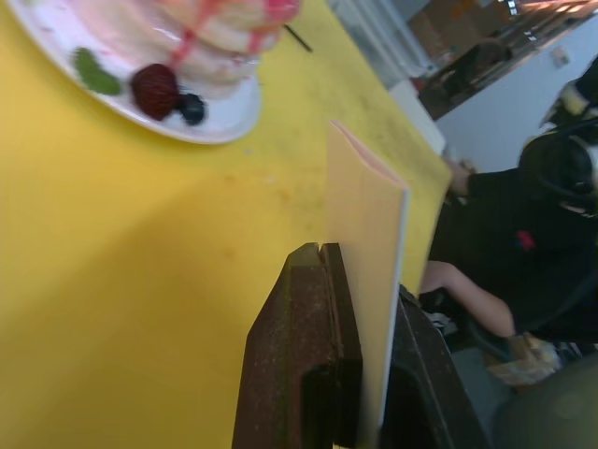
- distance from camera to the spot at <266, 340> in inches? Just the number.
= 2.4
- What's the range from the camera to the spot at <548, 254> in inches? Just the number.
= 33.2
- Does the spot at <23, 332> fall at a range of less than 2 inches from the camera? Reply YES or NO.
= NO
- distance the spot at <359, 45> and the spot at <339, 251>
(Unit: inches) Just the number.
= 18.4
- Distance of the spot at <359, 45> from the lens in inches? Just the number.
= 18.8
